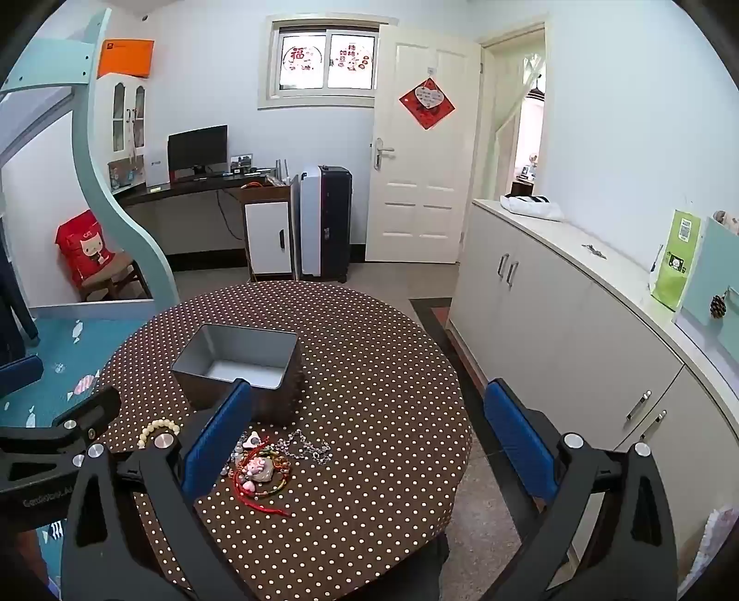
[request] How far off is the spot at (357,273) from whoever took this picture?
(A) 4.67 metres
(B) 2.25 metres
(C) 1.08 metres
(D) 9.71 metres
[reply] (B)
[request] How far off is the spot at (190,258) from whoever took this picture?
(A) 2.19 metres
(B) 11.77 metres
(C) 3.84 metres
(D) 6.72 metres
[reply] (A)
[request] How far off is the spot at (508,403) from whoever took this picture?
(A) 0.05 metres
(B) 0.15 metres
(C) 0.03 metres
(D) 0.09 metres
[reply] (D)
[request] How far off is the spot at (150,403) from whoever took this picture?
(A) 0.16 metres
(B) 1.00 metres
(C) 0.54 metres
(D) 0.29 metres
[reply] (D)
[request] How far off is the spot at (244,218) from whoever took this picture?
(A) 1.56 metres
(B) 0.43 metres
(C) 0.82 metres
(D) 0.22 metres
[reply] (A)
